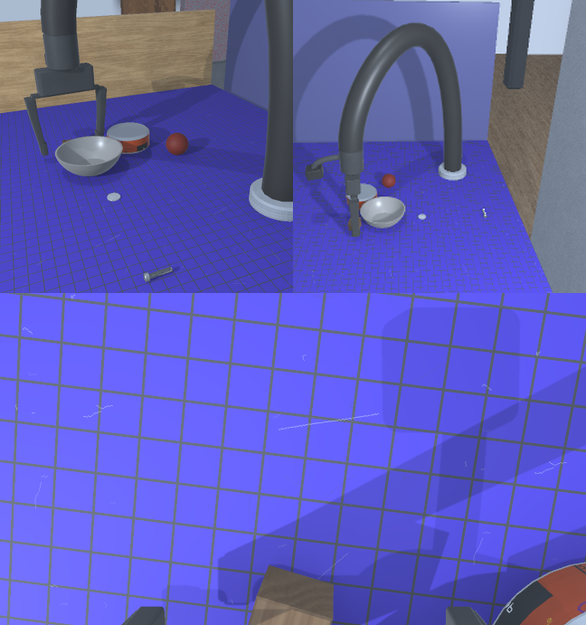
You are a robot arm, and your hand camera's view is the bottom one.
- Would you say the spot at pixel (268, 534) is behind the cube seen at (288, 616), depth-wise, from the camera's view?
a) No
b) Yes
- b
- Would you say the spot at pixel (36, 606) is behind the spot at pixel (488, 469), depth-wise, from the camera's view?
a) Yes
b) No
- a
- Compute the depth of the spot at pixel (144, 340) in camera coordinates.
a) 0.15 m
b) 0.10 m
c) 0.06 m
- a
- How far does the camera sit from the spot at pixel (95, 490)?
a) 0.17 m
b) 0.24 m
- a
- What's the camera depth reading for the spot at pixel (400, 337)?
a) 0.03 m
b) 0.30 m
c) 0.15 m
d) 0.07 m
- c
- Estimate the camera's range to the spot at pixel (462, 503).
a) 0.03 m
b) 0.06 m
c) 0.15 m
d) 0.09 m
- c
